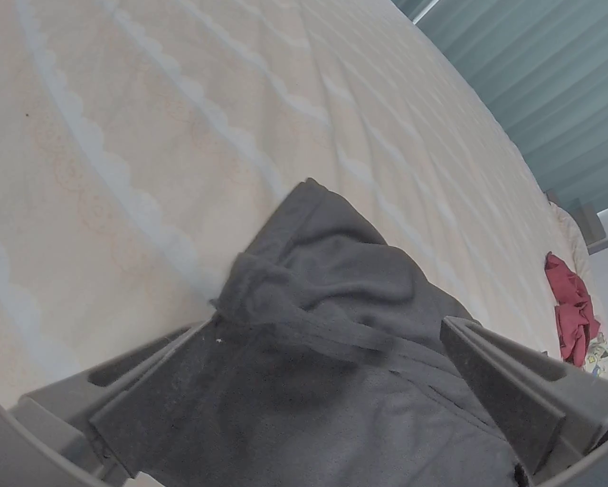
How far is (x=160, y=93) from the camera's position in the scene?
0.135m

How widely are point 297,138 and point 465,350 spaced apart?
0.173 metres

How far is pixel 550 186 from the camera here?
45.33 inches

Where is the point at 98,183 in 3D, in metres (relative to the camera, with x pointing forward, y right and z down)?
(0.106, -0.109, -0.027)

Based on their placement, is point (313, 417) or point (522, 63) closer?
point (313, 417)

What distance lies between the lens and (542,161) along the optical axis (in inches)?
42.42

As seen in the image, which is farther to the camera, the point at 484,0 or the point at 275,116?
the point at 484,0

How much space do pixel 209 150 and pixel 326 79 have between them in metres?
0.172

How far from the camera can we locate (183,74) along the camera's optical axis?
0.148 m

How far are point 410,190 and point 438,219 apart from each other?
5.0 centimetres

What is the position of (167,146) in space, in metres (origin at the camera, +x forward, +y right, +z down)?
(0.131, -0.083, -0.055)

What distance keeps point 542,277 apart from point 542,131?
1215 millimetres

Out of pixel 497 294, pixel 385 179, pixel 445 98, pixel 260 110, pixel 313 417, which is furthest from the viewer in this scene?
pixel 445 98

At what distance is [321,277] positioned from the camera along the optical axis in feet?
0.480

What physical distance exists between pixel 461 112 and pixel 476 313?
53.9 cm

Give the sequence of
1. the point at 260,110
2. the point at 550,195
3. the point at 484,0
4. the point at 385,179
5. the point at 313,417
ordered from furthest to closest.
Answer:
the point at 550,195 > the point at 484,0 > the point at 385,179 > the point at 260,110 > the point at 313,417

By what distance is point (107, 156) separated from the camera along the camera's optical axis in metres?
0.111

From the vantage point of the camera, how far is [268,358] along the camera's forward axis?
121 millimetres

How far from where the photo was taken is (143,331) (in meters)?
0.103

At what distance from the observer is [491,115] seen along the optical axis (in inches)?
31.96

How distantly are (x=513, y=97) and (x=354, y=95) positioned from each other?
1.436m

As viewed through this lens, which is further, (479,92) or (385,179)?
(479,92)

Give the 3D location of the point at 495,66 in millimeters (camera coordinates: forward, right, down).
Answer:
(872, 1028, -917)
